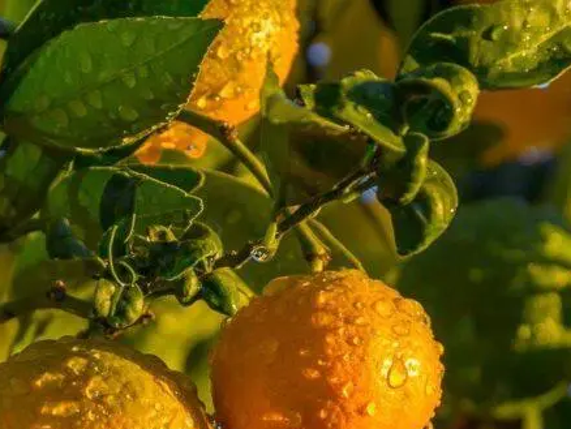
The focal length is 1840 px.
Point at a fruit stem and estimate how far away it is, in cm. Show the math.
Location: (230, 144)
Edge pixels: (185, 108), (273, 185)
Span in the image = sqrt((273 - 185)**2 + (185 - 108)**2) = 117 px
True span ~ 2.1 cm
Depth = focal length * true span / span in the image = 1840 * 2.1 / 117 = 33.0 cm
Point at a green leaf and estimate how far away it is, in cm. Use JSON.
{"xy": [104, 82], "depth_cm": 30.0}
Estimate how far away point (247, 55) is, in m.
0.335
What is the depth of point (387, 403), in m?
0.305
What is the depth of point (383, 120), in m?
0.282
